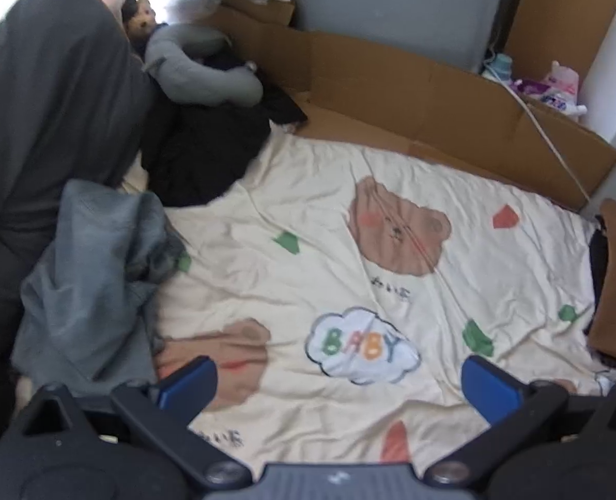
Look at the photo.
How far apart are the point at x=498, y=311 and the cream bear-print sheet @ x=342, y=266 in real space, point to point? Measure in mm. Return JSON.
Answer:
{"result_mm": 272}
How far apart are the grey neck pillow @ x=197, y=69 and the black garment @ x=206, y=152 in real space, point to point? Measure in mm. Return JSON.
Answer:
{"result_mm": 167}
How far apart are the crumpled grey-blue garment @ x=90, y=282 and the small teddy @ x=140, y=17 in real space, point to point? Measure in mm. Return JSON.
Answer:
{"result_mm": 558}
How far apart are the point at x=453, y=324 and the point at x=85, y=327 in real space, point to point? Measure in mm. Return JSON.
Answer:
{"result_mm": 552}
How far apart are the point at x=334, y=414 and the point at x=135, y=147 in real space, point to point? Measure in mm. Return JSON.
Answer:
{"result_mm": 621}
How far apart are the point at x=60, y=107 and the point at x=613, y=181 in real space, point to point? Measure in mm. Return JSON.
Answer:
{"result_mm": 1128}
